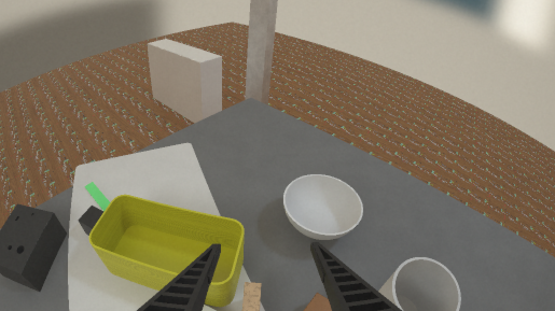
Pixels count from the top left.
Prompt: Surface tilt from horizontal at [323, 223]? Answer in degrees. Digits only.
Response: 0

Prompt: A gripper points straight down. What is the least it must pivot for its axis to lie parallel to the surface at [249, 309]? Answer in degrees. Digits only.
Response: 90

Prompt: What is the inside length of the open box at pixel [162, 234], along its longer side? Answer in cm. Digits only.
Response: 19.0

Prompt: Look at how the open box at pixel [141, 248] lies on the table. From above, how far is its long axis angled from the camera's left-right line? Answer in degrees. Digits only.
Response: 7

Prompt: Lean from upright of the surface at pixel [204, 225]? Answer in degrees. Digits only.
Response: 0

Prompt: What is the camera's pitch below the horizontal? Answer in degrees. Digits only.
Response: 38

